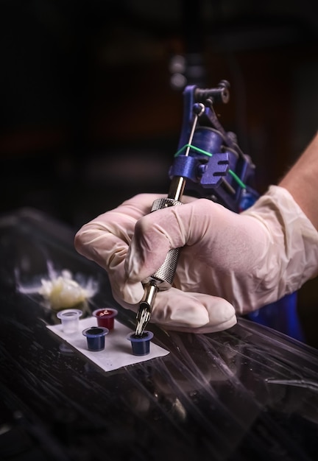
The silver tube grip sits 533 mm from the camera.
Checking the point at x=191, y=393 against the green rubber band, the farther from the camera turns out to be the green rubber band.
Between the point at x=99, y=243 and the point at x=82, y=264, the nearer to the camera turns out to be the point at x=99, y=243.
